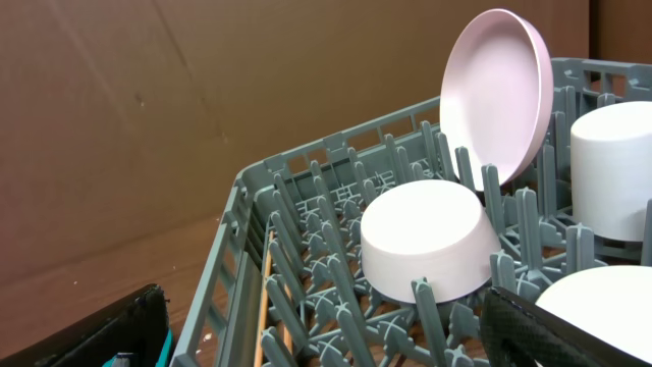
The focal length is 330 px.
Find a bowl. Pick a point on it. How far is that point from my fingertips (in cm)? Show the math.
Where the fingertips would meet: pixel (322, 303), depth ≈ 9.5 cm
Bowl: pixel (428, 240), depth ≈ 24.3 cm
Ahead = object depth - fingertip depth = 24.3 - 9.5 = 14.8 cm
Right of the fingertips ≈ 7.8 cm
Down from the fingertips ≈ 0.8 cm
Distance = √(ahead² + right² + down²) = √(14.8² + 7.8² + 0.8²) = 16.7 cm
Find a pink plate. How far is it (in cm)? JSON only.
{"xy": [500, 92], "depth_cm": 35.4}
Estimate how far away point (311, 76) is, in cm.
55.7
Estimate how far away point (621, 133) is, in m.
0.23
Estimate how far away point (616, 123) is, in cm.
24.1
